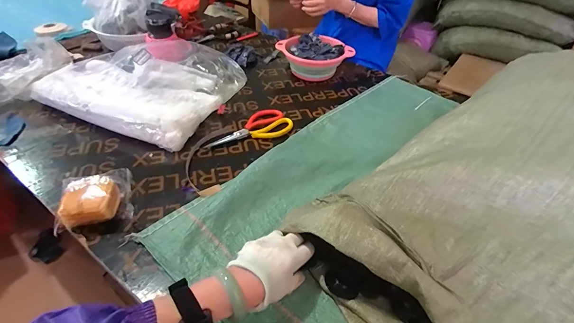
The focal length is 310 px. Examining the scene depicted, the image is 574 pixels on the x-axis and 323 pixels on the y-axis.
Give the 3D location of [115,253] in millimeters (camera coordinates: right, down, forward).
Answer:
(-266, 142, 486)

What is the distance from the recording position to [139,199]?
57.1 centimetres

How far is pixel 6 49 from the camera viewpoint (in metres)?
0.958

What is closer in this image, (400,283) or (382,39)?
(400,283)

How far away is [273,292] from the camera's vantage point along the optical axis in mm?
392

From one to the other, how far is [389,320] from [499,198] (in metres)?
0.239

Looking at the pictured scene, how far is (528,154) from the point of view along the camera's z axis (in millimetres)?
470

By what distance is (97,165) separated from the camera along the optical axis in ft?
2.062

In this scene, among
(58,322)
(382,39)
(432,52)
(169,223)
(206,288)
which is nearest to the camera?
(58,322)

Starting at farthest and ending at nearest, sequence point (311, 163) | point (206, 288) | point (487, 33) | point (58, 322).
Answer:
point (487, 33), point (311, 163), point (206, 288), point (58, 322)

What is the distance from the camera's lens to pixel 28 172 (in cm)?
61.1

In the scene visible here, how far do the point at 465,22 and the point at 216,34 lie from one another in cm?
193.8

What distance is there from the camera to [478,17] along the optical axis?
2.133 m

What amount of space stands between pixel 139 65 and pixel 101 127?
7.37 inches

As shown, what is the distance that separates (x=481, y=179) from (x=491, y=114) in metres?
0.150

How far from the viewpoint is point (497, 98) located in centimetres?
56.9

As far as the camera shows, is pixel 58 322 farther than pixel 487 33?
No

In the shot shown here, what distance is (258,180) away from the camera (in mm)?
585

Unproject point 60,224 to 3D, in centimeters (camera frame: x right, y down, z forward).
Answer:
(-36.0, 10.0, 49.8)

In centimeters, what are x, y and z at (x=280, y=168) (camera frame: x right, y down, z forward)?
(-1.3, 1.3, 60.9)

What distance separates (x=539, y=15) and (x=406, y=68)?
2.579 feet

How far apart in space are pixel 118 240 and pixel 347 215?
37.1 cm

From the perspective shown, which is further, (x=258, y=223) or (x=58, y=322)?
(x=258, y=223)
